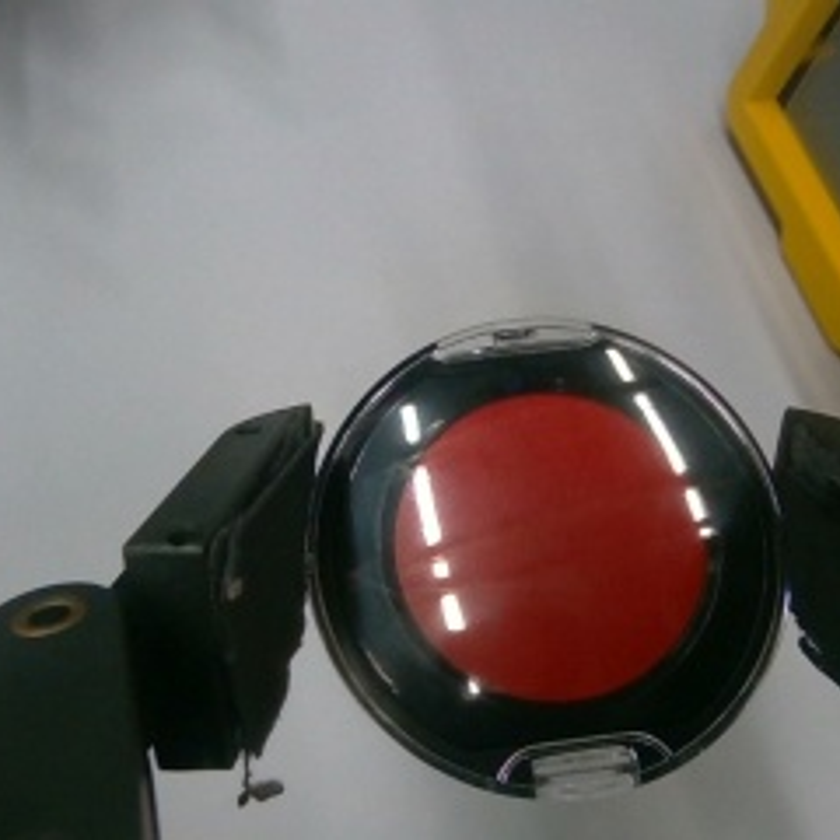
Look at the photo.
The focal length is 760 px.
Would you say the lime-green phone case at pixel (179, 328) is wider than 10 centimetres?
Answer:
Not in this picture
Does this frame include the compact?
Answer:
Yes
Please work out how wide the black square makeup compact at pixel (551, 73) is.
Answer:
Can't see any black square makeup compact
